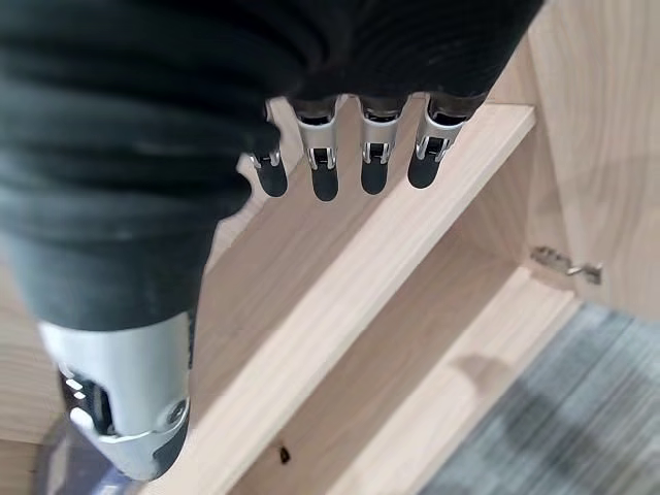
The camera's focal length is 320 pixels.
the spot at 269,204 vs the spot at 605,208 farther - the spot at 269,204
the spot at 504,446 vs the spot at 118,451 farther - the spot at 504,446
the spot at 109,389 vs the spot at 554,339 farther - the spot at 554,339
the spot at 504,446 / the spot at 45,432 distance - 0.78 meters
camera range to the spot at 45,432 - 0.54 meters
